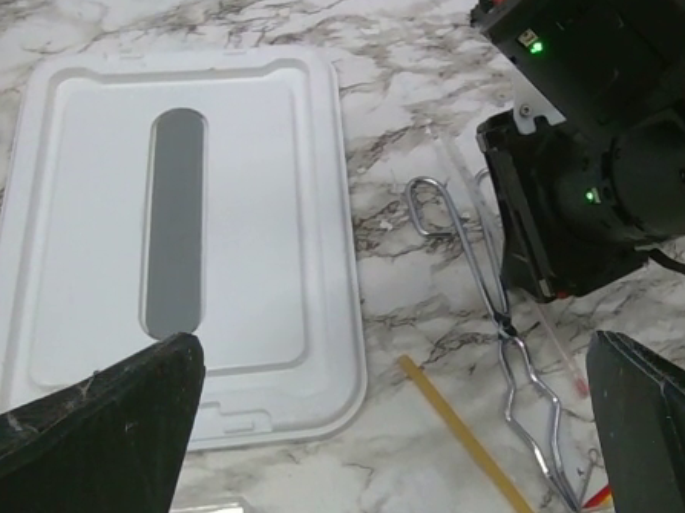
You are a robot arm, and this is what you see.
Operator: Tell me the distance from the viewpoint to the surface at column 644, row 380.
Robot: 10.8 cm
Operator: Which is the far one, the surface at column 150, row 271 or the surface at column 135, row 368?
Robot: the surface at column 150, row 271
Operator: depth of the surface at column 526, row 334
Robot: 40.3 cm
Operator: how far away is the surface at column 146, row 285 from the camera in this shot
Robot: 40.9 cm
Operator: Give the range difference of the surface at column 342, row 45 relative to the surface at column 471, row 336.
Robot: 11.8 cm
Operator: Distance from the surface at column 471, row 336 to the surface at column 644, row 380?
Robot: 29.8 cm
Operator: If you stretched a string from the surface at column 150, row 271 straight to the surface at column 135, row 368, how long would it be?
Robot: 30.3 cm
